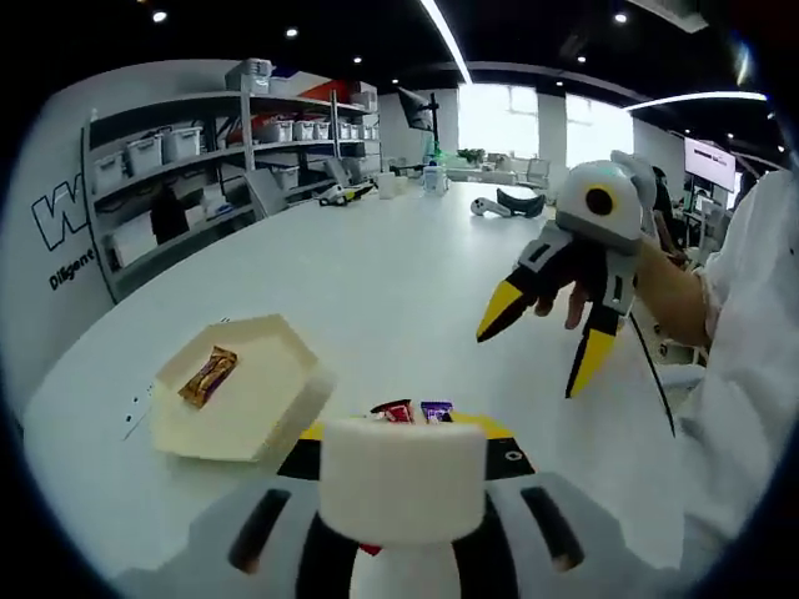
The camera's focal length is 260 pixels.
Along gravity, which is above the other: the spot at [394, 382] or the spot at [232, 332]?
The spot at [232, 332]
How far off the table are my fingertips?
Around 8.9 cm
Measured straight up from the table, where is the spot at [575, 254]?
Around 12.1 cm
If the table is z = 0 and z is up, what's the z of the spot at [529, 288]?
Around 10.0 cm
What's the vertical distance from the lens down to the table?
Around 19.6 cm
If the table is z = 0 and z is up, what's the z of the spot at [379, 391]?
Around 0.0 cm
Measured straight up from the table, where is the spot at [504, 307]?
Around 9.0 cm
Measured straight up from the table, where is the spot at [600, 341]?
Around 9.3 cm
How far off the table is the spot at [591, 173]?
Around 19.5 cm
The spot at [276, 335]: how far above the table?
Around 1.6 cm
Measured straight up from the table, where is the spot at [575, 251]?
Around 12.4 cm
